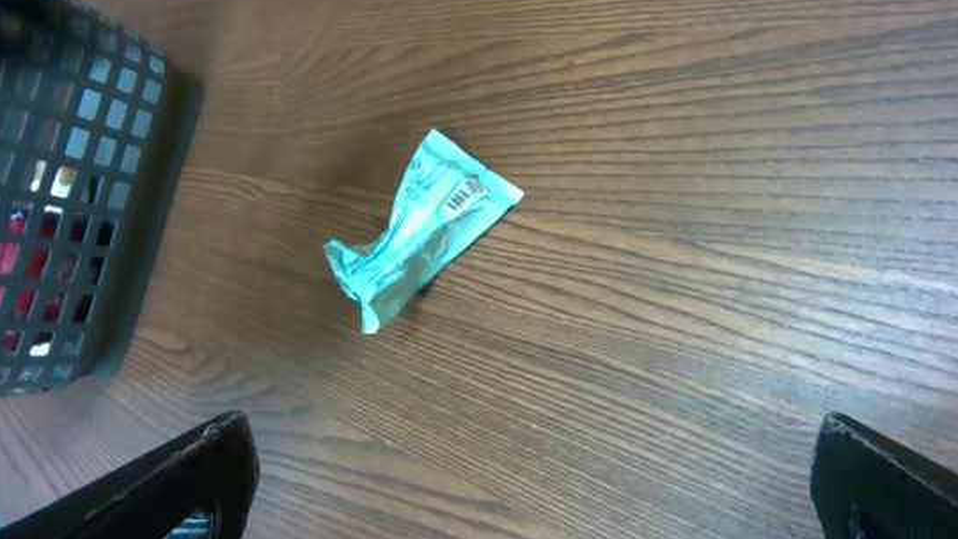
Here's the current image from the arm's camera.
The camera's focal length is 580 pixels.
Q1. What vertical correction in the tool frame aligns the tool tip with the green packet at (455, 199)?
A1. 5.6 centimeters down

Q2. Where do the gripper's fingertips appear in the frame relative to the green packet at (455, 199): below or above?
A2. below

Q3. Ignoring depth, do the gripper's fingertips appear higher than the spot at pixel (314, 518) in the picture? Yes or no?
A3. yes

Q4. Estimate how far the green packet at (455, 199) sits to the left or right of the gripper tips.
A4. 4.8 centimeters to the left

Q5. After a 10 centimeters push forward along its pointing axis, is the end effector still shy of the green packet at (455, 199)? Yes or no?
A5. yes

